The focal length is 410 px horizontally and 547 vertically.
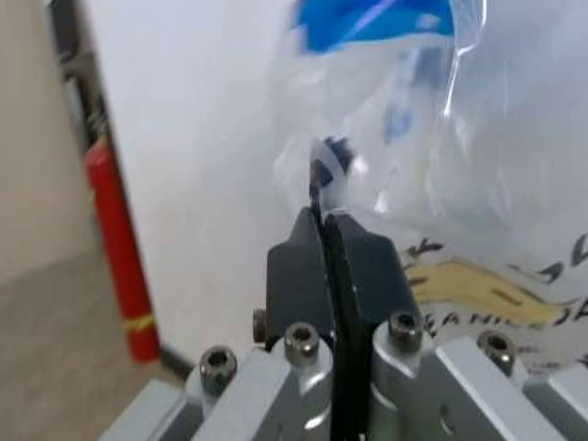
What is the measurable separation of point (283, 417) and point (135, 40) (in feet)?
2.515

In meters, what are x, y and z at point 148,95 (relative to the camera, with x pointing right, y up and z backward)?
(-0.269, 0.173, -0.749)

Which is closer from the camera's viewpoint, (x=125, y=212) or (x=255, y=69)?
(x=255, y=69)

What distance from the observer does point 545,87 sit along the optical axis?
309 millimetres

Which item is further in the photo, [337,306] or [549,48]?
[549,48]

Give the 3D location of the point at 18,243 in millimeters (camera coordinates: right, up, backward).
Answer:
(-1246, -77, -1802)

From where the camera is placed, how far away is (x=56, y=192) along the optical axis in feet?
6.084

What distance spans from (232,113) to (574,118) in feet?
1.387

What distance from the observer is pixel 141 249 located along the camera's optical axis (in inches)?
37.60

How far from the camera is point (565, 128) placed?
0.307m

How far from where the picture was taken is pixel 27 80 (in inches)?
68.33

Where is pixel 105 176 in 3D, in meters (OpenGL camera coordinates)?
(-0.446, 0.079, -0.952)

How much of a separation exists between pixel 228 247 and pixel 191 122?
0.549 ft

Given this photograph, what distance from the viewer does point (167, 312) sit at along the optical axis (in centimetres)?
93.8

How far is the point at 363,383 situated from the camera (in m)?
0.095

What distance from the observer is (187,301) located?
33.52 inches

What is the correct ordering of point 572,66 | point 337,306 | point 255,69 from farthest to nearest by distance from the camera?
1. point 255,69
2. point 572,66
3. point 337,306

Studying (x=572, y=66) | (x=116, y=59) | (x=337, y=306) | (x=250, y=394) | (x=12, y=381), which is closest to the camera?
(x=250, y=394)

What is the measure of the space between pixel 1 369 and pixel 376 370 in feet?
4.618

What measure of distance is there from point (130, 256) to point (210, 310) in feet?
1.063

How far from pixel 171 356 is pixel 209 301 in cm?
27.6

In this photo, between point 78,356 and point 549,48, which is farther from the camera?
point 78,356

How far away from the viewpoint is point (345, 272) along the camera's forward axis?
11.1 cm
